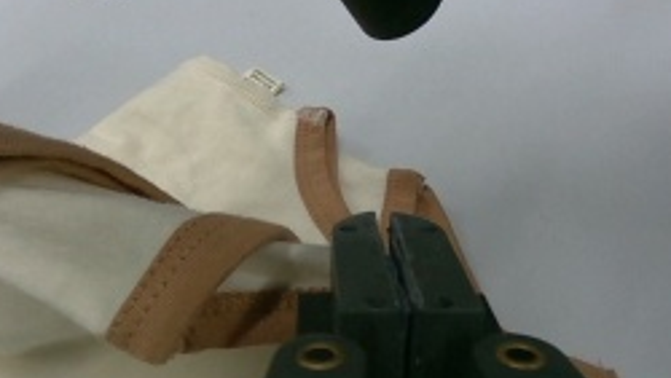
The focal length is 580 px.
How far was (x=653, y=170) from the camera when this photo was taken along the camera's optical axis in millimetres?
242

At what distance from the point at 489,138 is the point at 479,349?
0.188 meters

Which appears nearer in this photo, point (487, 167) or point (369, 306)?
point (369, 306)

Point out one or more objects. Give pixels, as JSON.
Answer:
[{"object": "cloth bag", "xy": [22, 304]}]

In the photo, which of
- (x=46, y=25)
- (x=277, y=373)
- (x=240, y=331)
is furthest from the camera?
(x=46, y=25)

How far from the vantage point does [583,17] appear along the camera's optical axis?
0.313 m

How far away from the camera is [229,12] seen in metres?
0.300

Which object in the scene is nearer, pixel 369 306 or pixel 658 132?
pixel 369 306

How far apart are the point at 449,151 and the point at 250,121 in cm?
8.2

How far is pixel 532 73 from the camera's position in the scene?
0.917ft

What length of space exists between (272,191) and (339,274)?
0.128 m

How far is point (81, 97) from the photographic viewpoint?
253 millimetres

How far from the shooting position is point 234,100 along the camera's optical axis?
0.236 m

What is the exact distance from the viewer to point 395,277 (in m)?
0.093

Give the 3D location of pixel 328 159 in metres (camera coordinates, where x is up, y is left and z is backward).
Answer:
(0.011, 0.003, -0.222)

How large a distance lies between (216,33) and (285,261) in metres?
0.189

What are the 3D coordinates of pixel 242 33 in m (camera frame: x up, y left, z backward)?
(0.076, 0.045, -0.289)

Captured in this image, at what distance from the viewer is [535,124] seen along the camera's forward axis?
0.841 ft
